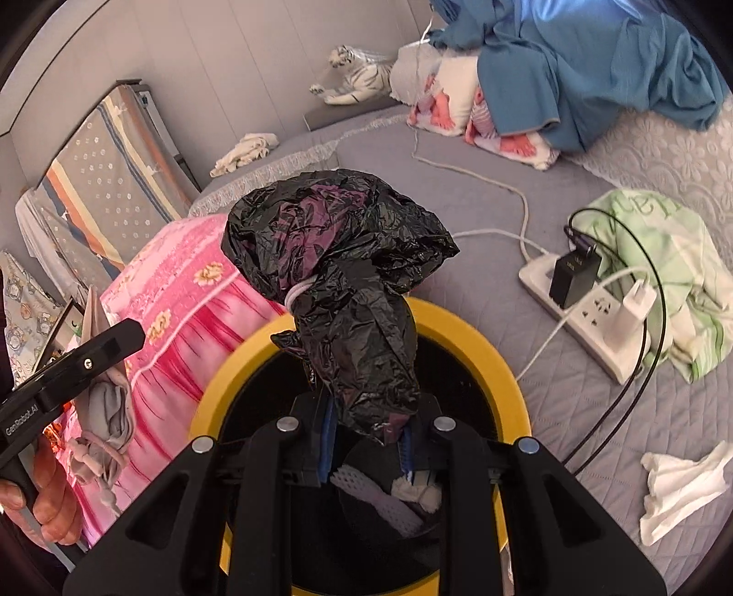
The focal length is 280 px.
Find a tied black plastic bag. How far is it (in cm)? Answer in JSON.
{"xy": [339, 228], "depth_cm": 11.0}
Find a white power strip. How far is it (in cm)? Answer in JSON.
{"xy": [589, 321], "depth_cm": 24.4}
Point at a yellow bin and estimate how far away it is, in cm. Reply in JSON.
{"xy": [436, 323], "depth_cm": 21.7}
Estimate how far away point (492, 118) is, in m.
0.633
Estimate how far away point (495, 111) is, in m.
0.613
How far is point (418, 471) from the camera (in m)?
0.064
